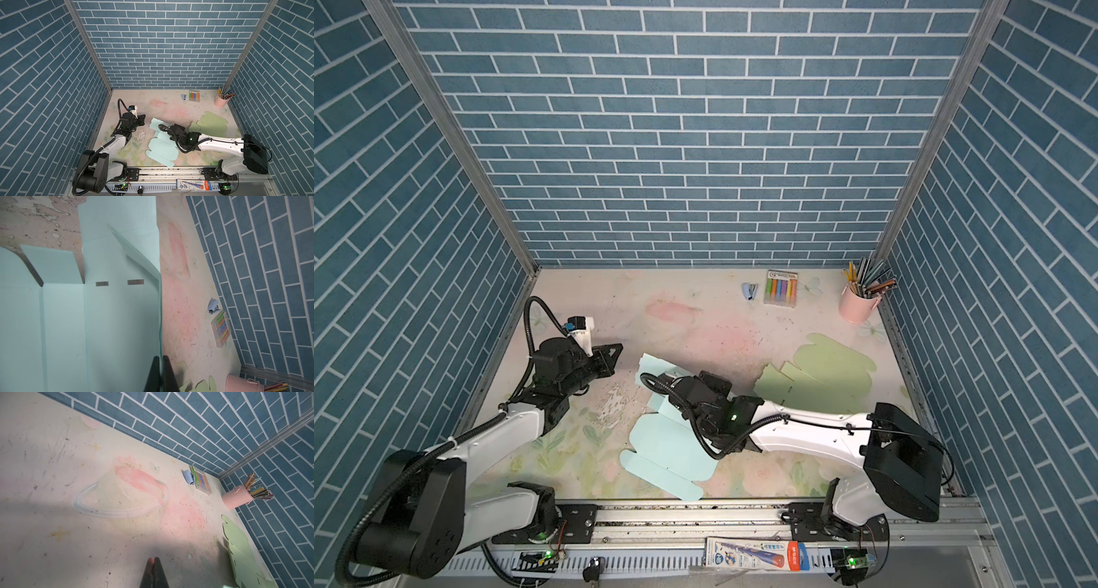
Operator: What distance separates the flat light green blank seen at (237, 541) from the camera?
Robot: 48.9 cm
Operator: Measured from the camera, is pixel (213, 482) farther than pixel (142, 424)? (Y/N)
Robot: Y
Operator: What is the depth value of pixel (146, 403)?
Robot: 37.3 cm
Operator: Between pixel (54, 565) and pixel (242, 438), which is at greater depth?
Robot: Pixel (242, 438)
